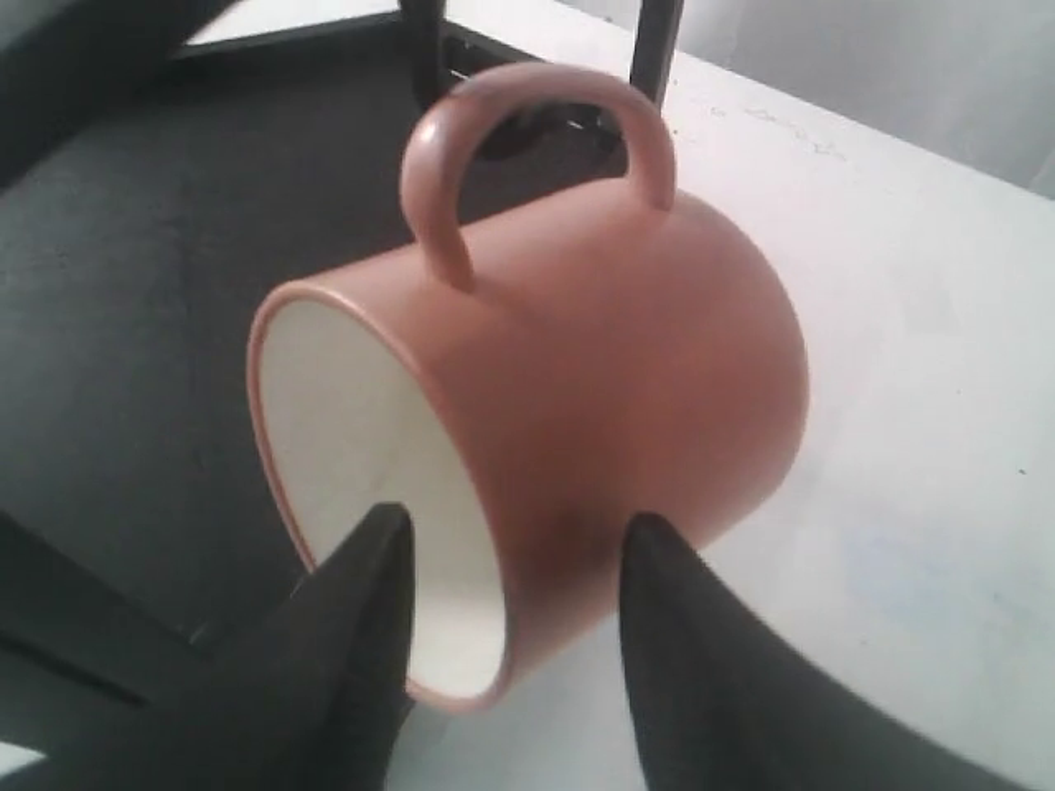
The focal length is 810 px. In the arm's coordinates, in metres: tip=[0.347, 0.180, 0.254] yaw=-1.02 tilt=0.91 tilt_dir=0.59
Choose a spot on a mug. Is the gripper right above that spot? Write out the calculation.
Mug: at (628, 363)
Spot straight below the gripper: (521, 577)
Error right in the picture ≈ 0.017 m
Error up in the picture ≈ 0.034 m
Picture right, in the arm's axes = (cos(yaw), sin(yaw)) = (cos(-1.02), sin(-1.02)) = (0.523, -0.852)
Picture up, in the arm's axes = (-sin(yaw), cos(yaw)) = (0.852, 0.523)
Move = error right × picture right + error up × picture up = 0.017 × (0.523, -0.852) + 0.034 × (0.852, 0.523) = (0.038, 0.003) m
Goal = tip + move = (0.347, 0.180) + (0.038, 0.003) = (0.385, 0.183) m
Distance to move = √(0.038² + 0.003²) = 0.038 m
Lined up (within 0.02 m)? 0.038 ≥ 0.02, so no
